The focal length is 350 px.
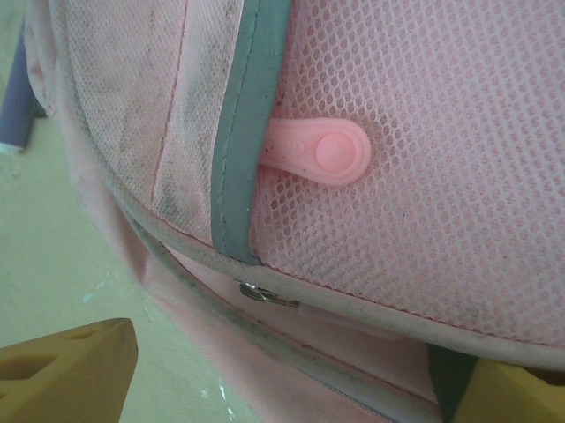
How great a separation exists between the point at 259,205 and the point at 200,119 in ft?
0.086

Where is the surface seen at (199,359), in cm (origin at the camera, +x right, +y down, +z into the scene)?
(-4.2, 7.4, 16.9)

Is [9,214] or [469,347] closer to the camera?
[469,347]

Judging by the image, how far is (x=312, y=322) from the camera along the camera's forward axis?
0.088m

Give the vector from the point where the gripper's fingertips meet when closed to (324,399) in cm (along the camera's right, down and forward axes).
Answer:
(1.1, 2.1, 0.9)

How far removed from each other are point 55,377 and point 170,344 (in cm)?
11.9

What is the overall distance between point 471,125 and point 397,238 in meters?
0.028

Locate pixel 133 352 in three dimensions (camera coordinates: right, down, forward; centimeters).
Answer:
(-4.1, 3.9, 9.4)

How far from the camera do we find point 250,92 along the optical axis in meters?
0.075

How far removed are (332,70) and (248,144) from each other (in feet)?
0.081

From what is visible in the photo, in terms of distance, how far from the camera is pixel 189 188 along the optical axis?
3.32 inches

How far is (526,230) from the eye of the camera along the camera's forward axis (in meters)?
0.067

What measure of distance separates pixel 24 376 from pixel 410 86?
10.2cm

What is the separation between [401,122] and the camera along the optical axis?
0.237ft

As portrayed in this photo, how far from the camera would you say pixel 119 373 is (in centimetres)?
8.6

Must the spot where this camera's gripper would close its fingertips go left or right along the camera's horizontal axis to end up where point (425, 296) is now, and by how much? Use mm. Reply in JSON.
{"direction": "right", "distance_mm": 29}

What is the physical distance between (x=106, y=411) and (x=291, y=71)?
0.293ft

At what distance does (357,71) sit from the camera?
7.4 centimetres

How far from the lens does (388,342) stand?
8.5cm

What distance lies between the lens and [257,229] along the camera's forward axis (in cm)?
7.9

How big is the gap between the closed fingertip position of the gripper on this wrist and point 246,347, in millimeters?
19

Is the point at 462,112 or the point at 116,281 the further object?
the point at 116,281

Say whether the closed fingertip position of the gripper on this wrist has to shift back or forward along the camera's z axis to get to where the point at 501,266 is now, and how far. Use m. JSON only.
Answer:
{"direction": "back", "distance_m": 0.025}

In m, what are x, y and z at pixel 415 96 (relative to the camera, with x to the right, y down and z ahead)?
(0.027, -0.024, 0.072)

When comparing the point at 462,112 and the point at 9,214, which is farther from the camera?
the point at 9,214
